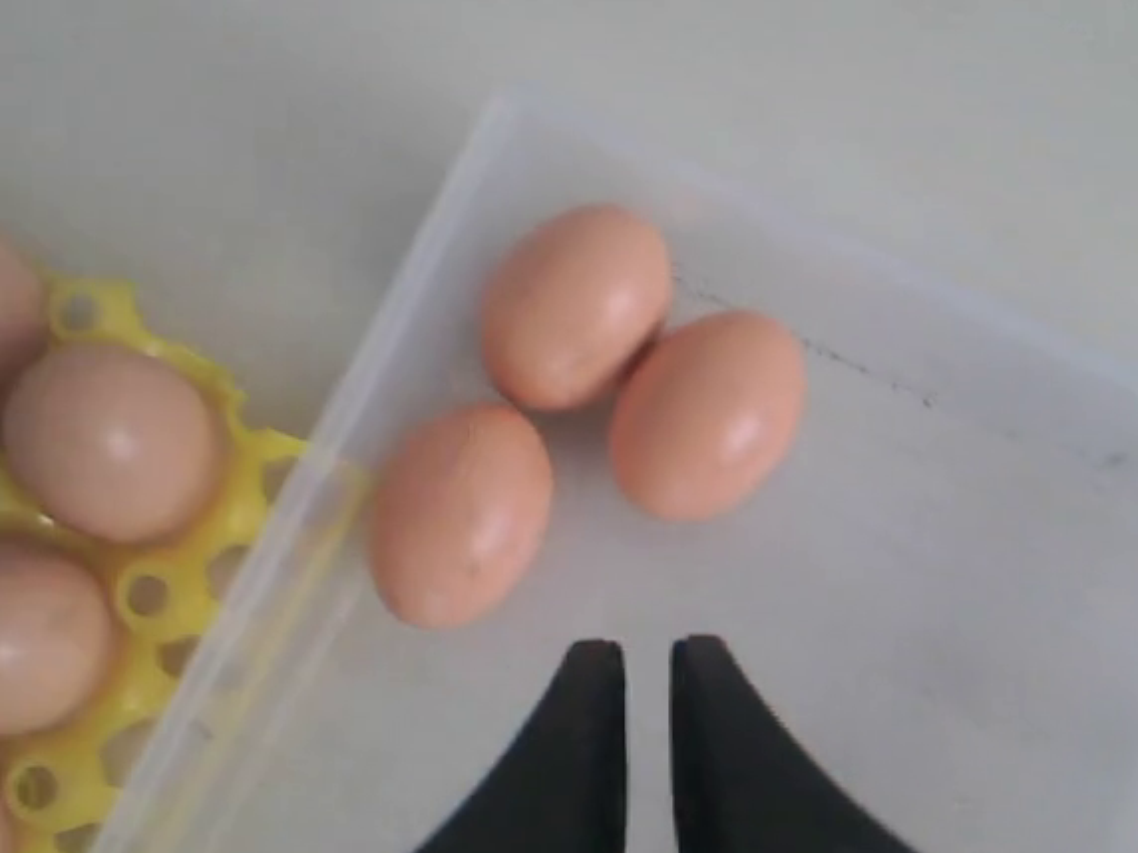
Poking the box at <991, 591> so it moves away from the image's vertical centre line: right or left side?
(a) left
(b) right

(a)

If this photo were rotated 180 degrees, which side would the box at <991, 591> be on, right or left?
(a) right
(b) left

(b)

